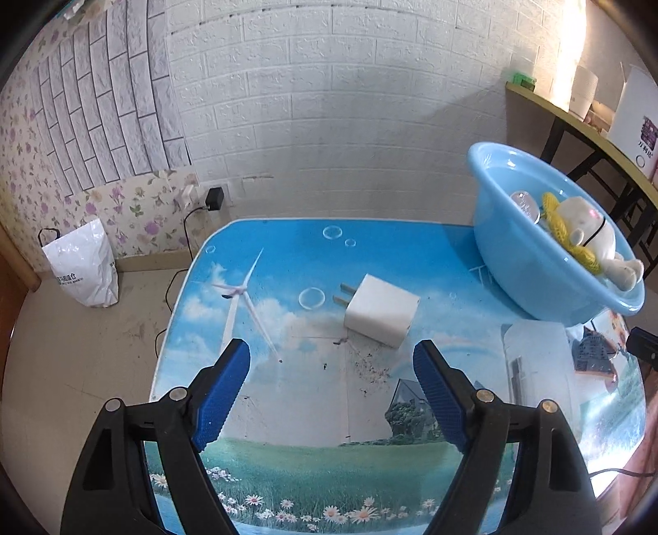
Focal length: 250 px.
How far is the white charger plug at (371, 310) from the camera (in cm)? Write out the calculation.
Real size ≈ 4.3 cm
Opposite edges: (361, 335), (385, 280)
Size in the image = sqrt((385 - 361)^2 + (335 - 280)^2) = 60 px
Depth = focal length * real size / size in the image = 250 * 4.3 / 60 = 17.9 cm
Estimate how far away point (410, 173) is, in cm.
68.6
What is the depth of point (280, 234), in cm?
25.3
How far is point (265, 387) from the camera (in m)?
0.155
